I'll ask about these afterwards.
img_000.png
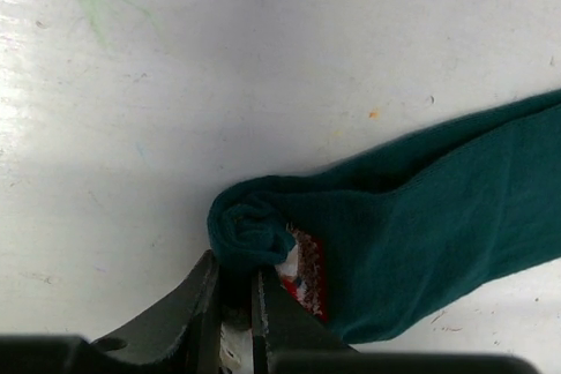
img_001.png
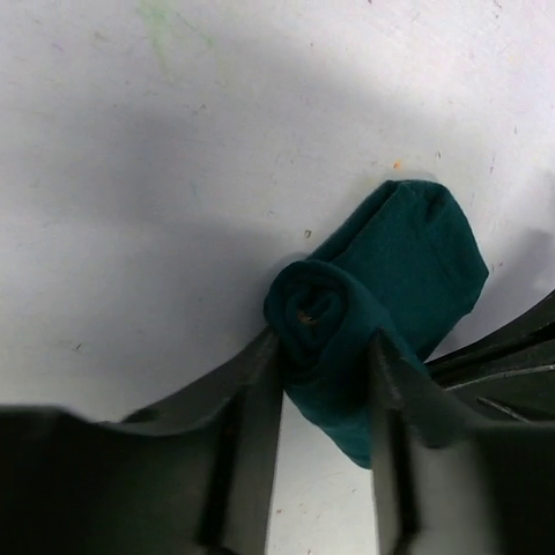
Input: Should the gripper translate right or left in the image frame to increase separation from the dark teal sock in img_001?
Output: left
